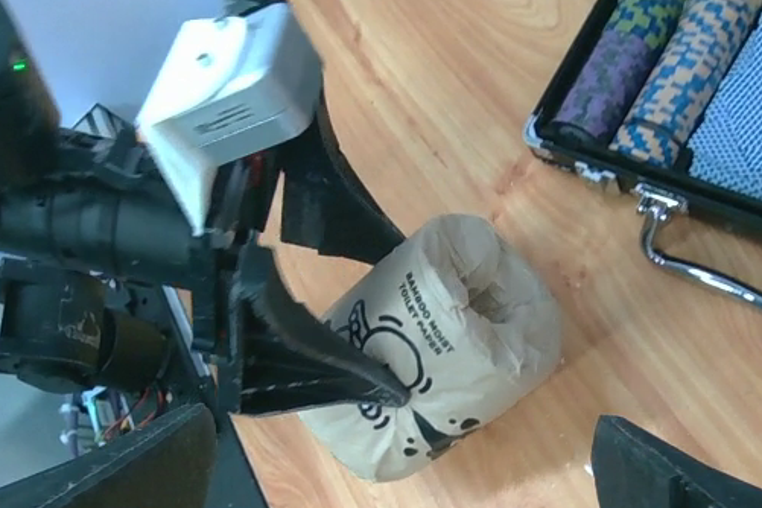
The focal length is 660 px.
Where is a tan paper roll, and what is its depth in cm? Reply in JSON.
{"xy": [449, 311], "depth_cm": 28.6}
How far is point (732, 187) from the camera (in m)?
0.38
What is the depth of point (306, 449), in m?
0.48
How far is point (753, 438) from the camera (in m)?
0.36
